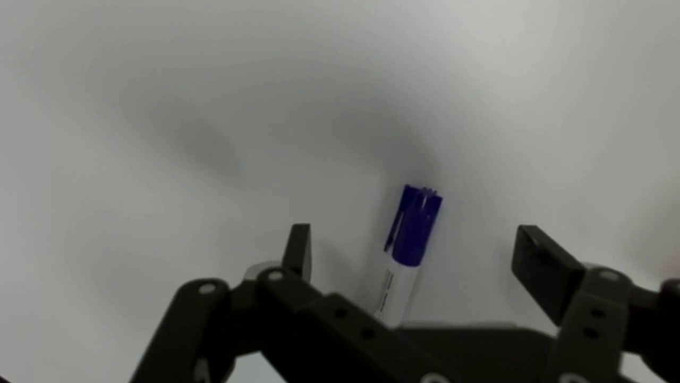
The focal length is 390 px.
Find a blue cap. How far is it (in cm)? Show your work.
Pixel: (421, 201)
Opposite edges: (400, 263), (425, 188)
Size in pixels = sqrt((425 - 400)**2 + (263 - 188)**2) = 79 px
Physical size ~ 3.9 cm
Distance from the camera = focal length * physical size / size in pixels = 390 * 3.9 / 79 = 19.3 cm
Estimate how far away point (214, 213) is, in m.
0.205
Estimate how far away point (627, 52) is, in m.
0.165
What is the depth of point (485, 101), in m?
0.177
